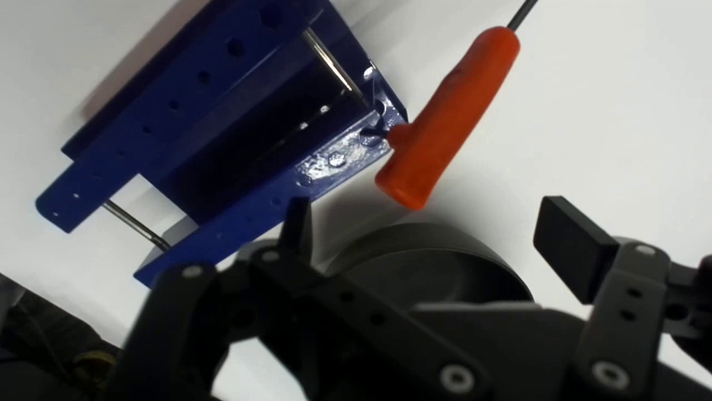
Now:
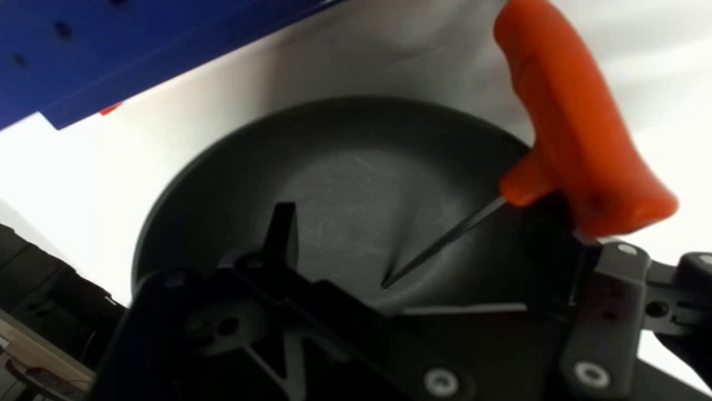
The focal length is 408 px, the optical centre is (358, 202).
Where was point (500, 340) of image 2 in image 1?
on the gripper
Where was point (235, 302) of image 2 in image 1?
on the gripper
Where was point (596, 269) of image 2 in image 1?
on the gripper
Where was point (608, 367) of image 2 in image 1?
on the gripper
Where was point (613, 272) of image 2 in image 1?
on the gripper
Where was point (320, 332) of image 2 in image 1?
on the gripper
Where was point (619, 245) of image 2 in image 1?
moved
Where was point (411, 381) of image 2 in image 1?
on the gripper
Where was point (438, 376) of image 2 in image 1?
on the gripper
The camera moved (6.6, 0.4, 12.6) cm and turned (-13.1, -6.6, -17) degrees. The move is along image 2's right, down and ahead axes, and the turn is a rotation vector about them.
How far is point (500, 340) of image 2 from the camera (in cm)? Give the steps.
In image 1: it moves with the camera, so can't triangulate
Estimated depth ≈ 8.6 cm
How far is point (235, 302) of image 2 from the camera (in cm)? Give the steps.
In image 1: it moves with the camera, so can't triangulate
Estimated depth ≈ 10.7 cm
